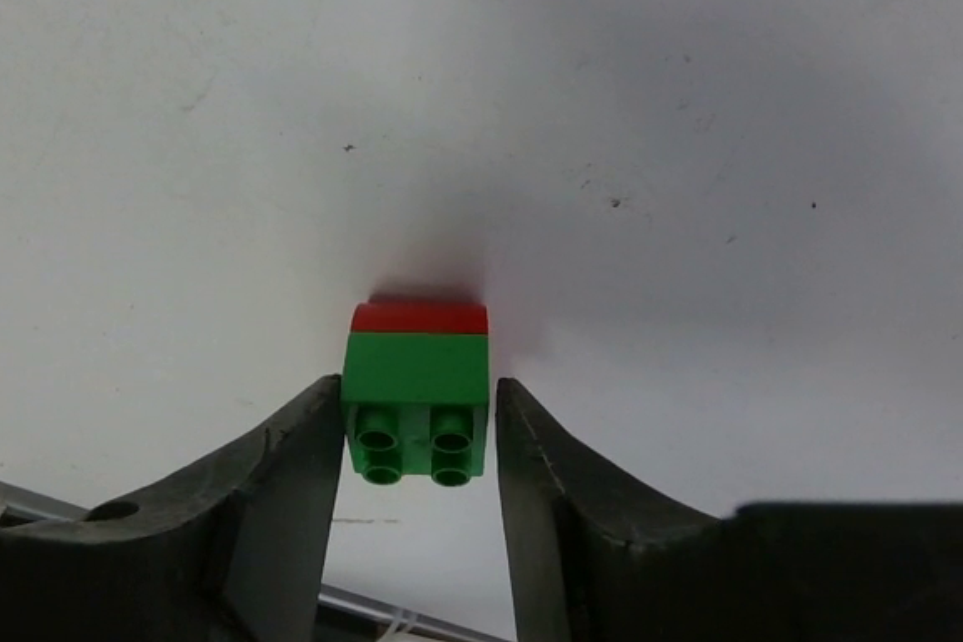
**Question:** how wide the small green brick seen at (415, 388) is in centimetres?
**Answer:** Approximately 3.1 cm

